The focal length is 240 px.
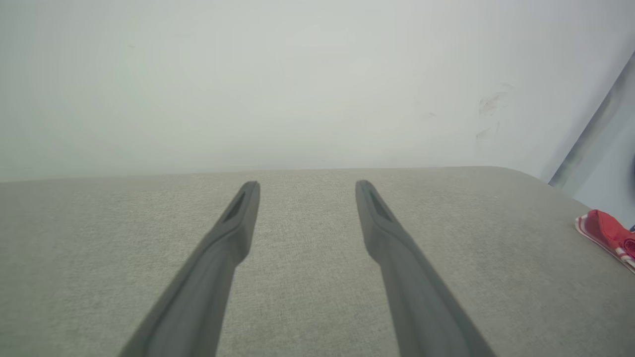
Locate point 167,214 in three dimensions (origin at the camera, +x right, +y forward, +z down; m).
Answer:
(-0.174, 0.281, 0.053)

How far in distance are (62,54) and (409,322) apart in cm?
58.9

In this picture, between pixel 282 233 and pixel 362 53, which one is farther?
pixel 362 53

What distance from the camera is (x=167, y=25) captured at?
0.400m

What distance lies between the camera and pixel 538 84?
0.687 meters

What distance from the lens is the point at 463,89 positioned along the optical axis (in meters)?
0.626

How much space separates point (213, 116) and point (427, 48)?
0.493m

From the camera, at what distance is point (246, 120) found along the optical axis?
50.9 cm

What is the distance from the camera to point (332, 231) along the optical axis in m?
0.281

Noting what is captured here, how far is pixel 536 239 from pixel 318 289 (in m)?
0.309

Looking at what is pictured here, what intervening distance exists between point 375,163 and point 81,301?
1.969 ft

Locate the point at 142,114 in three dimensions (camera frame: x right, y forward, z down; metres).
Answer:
(-0.328, 0.452, -0.102)

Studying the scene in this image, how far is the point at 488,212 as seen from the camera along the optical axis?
0.355 meters

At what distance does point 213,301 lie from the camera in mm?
61

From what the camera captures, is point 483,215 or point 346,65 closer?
point 483,215

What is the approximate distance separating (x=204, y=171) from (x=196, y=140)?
7.1cm

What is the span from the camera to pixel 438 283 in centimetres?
6.1

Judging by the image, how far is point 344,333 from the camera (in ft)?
0.604

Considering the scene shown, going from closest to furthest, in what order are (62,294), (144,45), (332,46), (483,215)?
(62,294) < (483,215) < (144,45) < (332,46)

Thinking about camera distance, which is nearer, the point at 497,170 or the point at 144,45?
the point at 144,45

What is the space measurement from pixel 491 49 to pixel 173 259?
783 mm

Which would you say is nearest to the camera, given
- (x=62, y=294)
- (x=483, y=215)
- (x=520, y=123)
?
(x=62, y=294)

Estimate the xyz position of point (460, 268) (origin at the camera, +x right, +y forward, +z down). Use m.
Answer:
(0.153, 0.252, 0.106)
